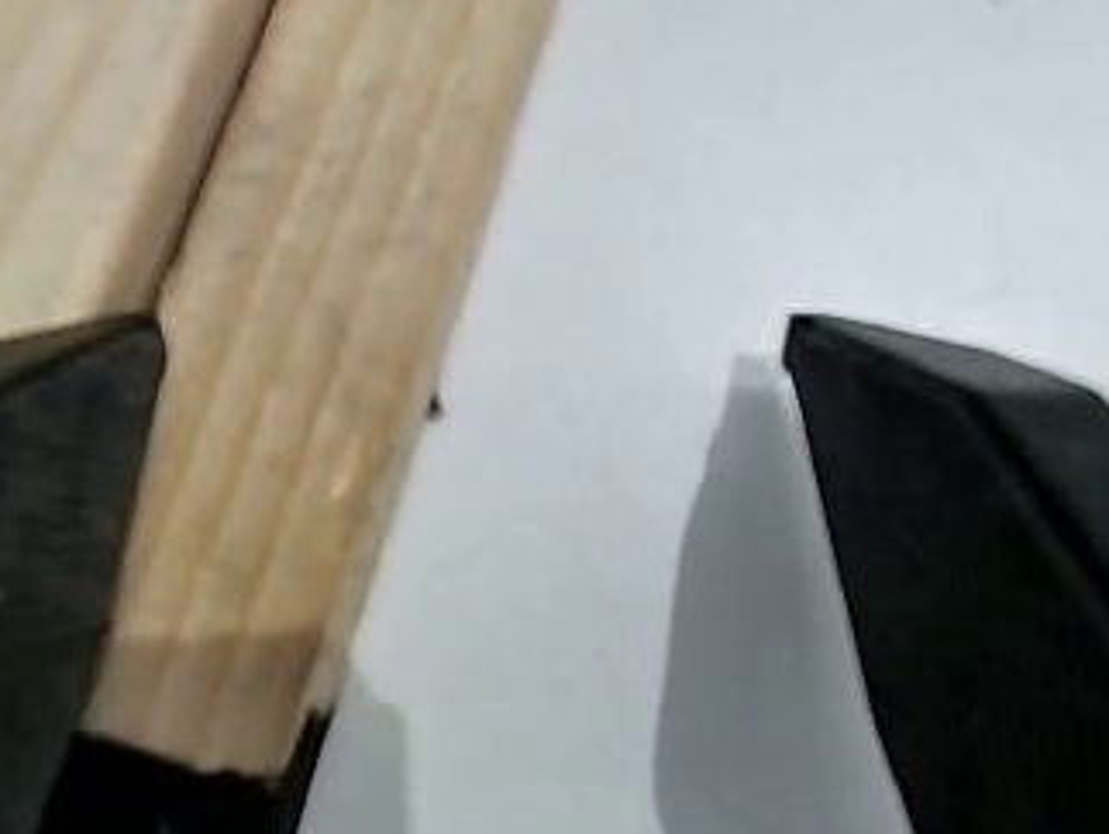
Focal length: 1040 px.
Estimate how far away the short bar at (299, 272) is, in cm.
10.7
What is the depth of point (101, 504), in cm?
8.4
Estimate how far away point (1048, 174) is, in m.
0.109
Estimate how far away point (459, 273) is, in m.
0.107
